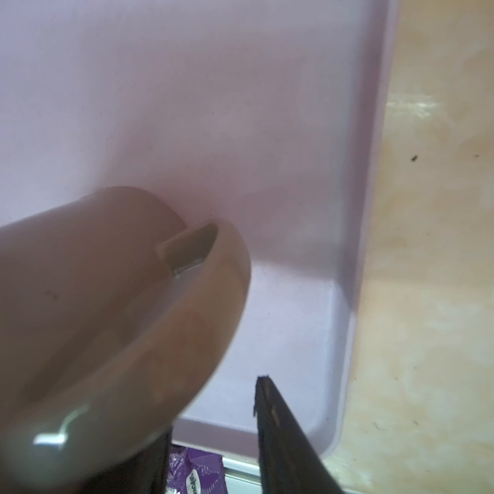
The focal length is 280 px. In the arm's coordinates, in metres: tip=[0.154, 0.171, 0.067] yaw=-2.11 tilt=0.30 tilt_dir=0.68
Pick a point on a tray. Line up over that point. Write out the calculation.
Tray: at (354, 256)
Where the gripper would land: (239, 301)
Offset right in the picture ≈ 0.049 m
Offset up in the picture ≈ 0.031 m
Picture right, in the arm's axes = (cos(yaw), sin(yaw)) = (cos(-2.11), sin(-2.11)) = (-0.513, -0.858)
Picture up, in the arm's axes = (-sin(yaw), cos(yaw)) = (0.858, -0.513)
Move = offset right · picture right + offset up · picture up = 0.049 · (-0.513, -0.858) + 0.031 · (0.858, -0.513) = (0.001, -0.058) m
Goal = tip + move = (0.154, 0.171) + (0.001, -0.058) = (0.155, 0.113) m
Length of the move = √(0.001² + (-0.058)²) = 0.058 m
Lined up already (within 0.02 m)? 0.058 ≥ 0.02, so no
